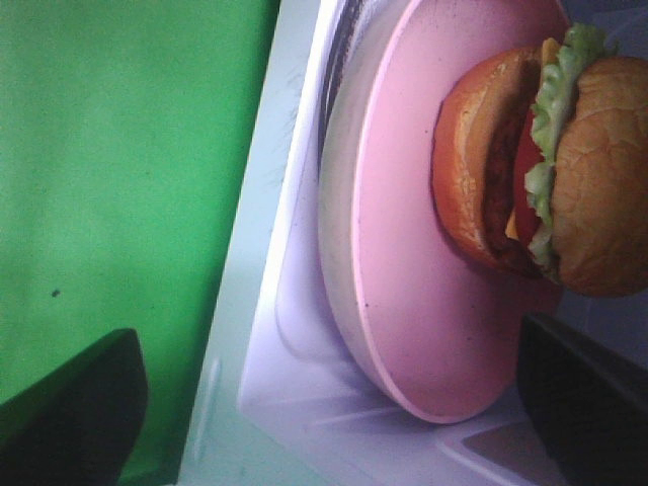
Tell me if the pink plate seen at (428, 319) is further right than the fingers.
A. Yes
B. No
A
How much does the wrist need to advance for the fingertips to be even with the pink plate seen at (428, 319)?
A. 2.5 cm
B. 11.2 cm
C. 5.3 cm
B
